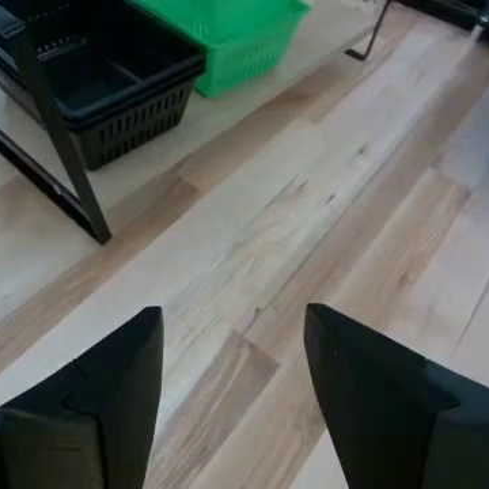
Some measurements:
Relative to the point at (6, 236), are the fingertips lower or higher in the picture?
lower
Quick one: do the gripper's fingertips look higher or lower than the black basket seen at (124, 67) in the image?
lower
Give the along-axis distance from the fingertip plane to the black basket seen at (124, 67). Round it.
0.29 m
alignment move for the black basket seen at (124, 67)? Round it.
0.07 m left; 0.07 m up
